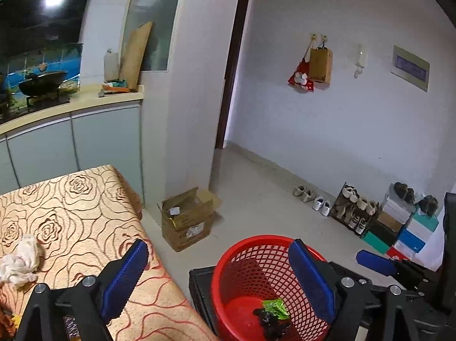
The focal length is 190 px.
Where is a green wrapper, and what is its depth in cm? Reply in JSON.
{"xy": [275, 306], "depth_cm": 33.2}
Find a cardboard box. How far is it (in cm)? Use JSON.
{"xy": [186, 217], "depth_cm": 96.2}
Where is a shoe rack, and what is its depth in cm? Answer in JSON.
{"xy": [355, 211], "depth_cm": 133.3}
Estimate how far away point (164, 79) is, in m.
0.71
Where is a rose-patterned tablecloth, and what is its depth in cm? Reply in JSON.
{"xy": [91, 208], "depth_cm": 29.6}
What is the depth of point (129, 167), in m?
1.05
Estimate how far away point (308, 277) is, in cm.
8.1
